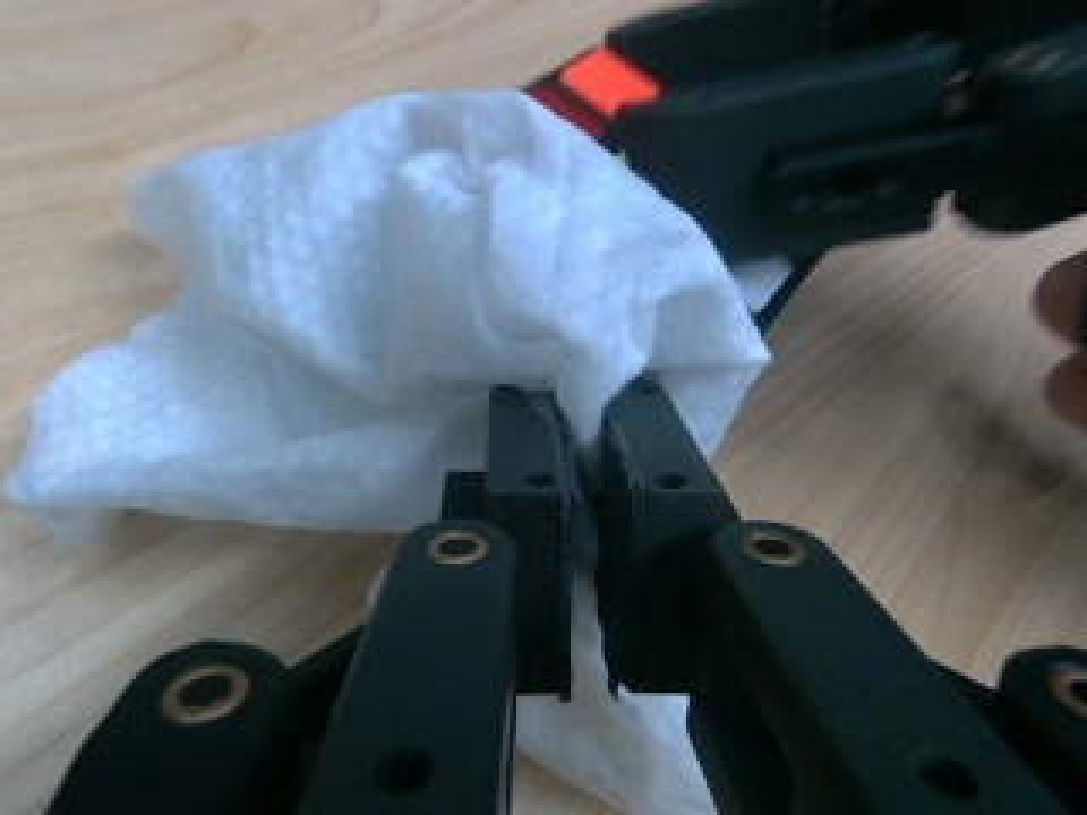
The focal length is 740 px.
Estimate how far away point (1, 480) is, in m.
0.123
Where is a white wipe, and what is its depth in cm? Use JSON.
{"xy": [426, 252], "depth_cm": 9.0}
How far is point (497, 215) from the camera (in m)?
0.085
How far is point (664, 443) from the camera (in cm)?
8.1
